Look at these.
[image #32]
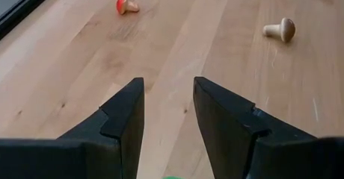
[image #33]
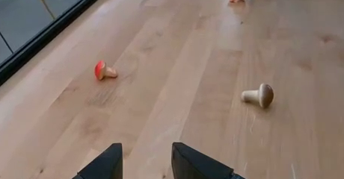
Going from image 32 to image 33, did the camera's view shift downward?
No
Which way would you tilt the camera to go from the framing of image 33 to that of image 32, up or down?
Down
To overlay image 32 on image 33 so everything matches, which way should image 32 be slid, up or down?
Down
